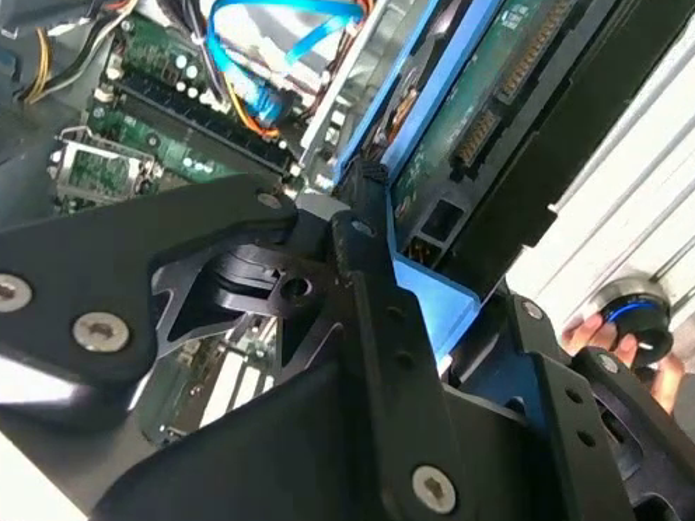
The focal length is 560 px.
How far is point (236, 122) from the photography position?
0.406m

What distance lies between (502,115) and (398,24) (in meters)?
0.305

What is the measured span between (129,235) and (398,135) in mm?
95

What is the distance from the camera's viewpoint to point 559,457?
0.077 metres

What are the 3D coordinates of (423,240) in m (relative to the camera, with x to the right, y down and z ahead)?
(0.018, -0.005, 0.127)

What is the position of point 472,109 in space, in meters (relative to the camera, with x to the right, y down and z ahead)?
(0.027, -0.032, 0.117)

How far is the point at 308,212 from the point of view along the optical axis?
0.121 metres

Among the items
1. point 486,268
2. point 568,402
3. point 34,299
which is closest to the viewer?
point 34,299

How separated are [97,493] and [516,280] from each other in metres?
0.469

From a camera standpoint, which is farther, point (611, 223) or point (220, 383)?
point (220, 383)

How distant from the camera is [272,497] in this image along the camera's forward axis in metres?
0.063

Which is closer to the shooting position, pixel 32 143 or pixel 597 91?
pixel 597 91

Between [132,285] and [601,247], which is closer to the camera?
[132,285]

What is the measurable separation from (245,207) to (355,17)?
8.91 inches

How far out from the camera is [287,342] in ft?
0.358

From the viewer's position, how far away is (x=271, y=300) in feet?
0.362

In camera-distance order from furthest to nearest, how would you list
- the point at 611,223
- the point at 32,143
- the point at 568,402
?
the point at 611,223 → the point at 32,143 → the point at 568,402

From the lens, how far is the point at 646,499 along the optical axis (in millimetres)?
95

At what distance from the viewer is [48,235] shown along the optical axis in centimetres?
7.9

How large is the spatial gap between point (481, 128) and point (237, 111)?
0.309 meters

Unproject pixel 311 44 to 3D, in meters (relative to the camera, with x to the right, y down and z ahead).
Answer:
(-0.021, -0.130, 0.333)

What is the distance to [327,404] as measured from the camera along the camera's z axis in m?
0.078
